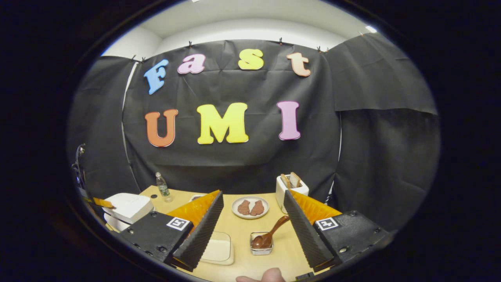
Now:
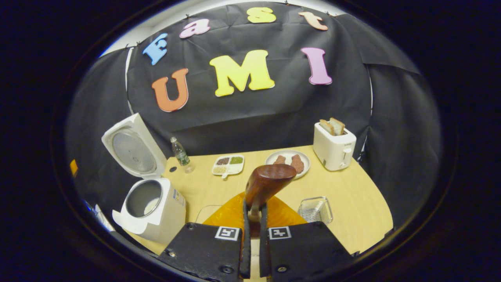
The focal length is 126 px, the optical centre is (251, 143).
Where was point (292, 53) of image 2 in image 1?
[268, 108]
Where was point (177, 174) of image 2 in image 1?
[157, 201]
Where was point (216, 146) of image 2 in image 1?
[193, 185]
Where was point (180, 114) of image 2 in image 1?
[165, 151]
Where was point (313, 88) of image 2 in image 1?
[282, 143]
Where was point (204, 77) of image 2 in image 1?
[190, 123]
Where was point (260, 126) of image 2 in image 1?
[232, 173]
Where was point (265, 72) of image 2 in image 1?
[242, 126]
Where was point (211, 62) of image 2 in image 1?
[198, 109]
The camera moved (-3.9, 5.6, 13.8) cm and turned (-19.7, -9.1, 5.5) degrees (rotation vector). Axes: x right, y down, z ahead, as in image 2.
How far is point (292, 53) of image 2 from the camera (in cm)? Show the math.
Match in image 1: (268, 108)
Lens distortion: too large to triangulate
Depth ≈ 53.4 cm
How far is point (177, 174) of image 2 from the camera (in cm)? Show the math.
Match in image 1: (157, 201)
Lens distortion: too large to triangulate
Depth ≈ 59.6 cm
